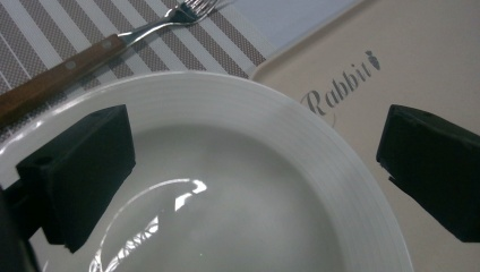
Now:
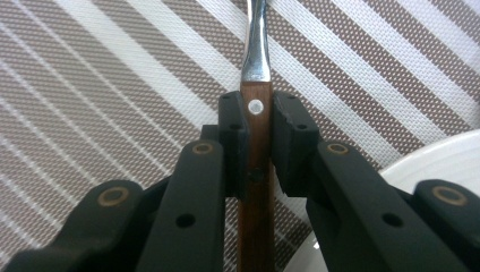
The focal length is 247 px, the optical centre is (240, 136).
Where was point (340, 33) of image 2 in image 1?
[166, 41]
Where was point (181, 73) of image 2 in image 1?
[54, 41]
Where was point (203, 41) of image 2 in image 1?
[76, 29]
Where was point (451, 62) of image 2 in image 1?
[235, 69]
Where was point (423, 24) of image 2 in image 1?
[222, 46]
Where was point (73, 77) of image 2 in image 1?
out of view
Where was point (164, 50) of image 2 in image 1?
[49, 28]
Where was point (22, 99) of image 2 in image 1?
out of view
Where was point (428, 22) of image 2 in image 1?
[225, 46]
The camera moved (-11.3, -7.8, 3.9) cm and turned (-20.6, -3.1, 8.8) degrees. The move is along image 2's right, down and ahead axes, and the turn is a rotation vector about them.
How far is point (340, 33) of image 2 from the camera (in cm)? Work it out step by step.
Same point in image 1: (166, 41)
Lens distortion: small
With the camera's turn undone = (166, 41) rotated by (20.6, 3.1, -8.8) degrees = (141, -64)
Disparity in x = 141 − 340 = -199 px
Pixels from centre = 141 − 240 = -99 px
Depth = (focal length × move right − pixels from centre × move ahead) / disparity = (247 × (-11.3) − (-99) × 3.9) / (-199) = (-2791.1 − (-386.1)) / (-199) = -2405 / (-199) = 12.1 cm
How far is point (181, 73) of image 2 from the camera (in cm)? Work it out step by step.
Same point in image 1: (54, 41)
Lens distortion: small
With the camera's turn undone = (54, 41) rotated by (20.6, 3.1, -8.8) degrees = (17, -37)
Disparity in x = 17 − 181 = -164 px
Pixels from centre = 17 − 240 = -223 px
Depth = (focal length × move right − pixels from centre × move ahead) / disparity = (247 × (-11.3) − (-223) × 3.9) / (-164) = (-2791.1 − (-869.7)) / (-164) = -1921.4 / (-164) = 11.7 cm
